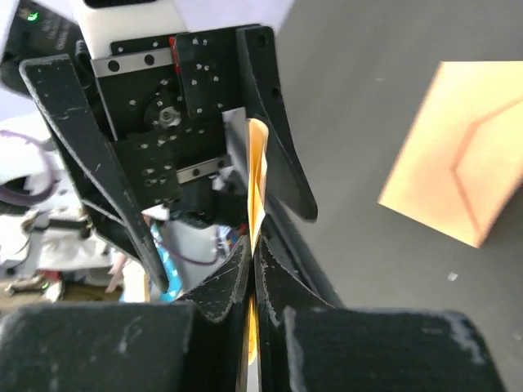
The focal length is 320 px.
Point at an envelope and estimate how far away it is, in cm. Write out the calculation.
Position in the image: (456, 173)
Edge pixels: (433, 228), (508, 61)
Apparent size = sqrt((508 - 433)**2 + (228 - 61)**2) = 183 px
Actual size ~ 16.5 cm
Depth = focal length * actual size / apparent size = 320 * 16.5 / 183 = 28.9 cm
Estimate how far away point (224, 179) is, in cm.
66.8
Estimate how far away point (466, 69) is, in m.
0.315
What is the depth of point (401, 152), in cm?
35.6
